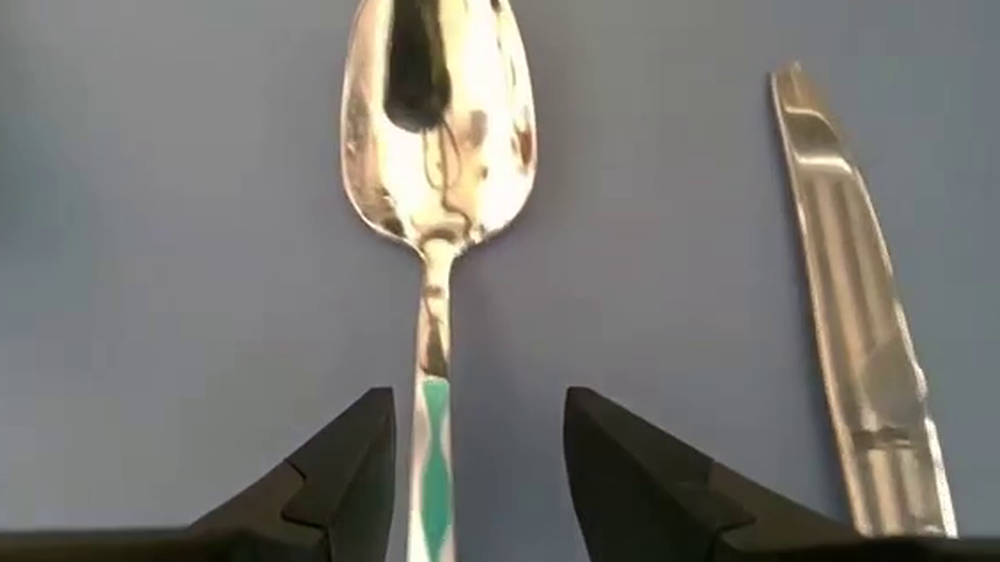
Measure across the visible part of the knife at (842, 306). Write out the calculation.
Actual size ≈ 1.6 cm
Edge pixels: (812, 314), (898, 294)
Size in pixels = √((898 − 812)² + (314 − 294)²) = 88 px
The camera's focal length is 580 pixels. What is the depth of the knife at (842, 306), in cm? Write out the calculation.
Distance from the camera = focal length × actual size ÷ size in pixels = 580 × 1.6 ÷ 88 = 10.5 cm
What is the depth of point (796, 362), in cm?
11.1
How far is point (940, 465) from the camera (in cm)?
10.3
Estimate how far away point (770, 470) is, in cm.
11.0
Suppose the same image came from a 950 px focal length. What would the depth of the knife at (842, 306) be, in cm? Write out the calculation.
Distance from the camera = focal length × actual size ÷ size in pixels = 950 × 1.6 ÷ 88 = 17.3 cm
